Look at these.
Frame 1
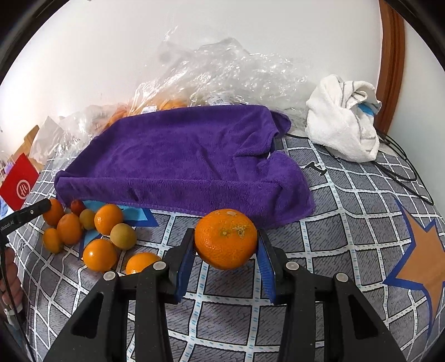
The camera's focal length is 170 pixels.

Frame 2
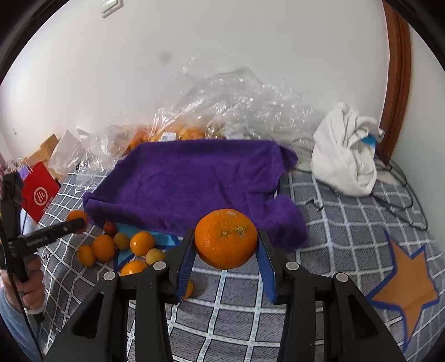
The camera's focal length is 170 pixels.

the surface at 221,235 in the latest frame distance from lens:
10.1 cm
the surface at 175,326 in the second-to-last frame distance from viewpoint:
9.4 cm
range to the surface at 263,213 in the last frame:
23.3 cm
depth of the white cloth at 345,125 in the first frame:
18.0 cm
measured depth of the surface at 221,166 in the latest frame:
33.1 cm
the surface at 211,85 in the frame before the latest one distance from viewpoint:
34.1 cm
